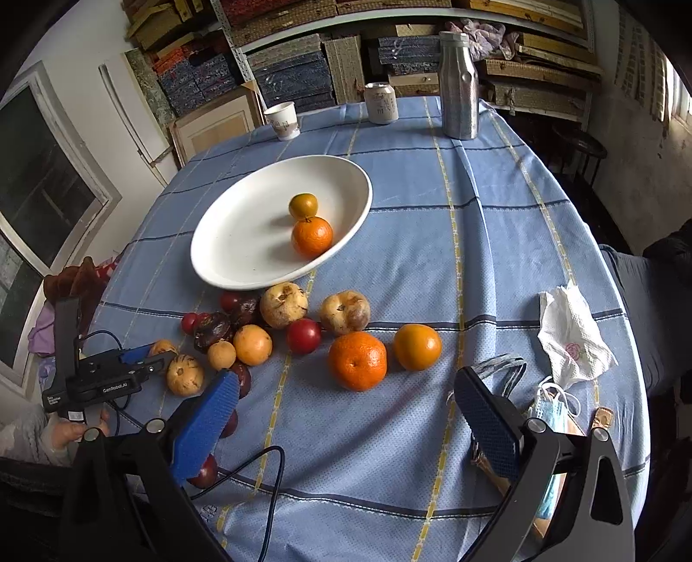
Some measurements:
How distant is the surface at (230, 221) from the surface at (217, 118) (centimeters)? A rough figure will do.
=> ~127 centimeters
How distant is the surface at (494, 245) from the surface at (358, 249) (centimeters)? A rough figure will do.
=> ~16 centimeters
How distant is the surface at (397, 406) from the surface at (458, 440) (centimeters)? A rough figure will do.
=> ~6 centimeters
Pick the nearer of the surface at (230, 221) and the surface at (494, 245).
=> The surface at (494, 245)
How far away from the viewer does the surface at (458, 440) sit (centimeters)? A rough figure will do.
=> ~16 centimeters
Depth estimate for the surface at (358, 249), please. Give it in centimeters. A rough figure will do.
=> ~30 centimeters
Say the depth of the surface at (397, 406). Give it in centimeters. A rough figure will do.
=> ~20 centimeters
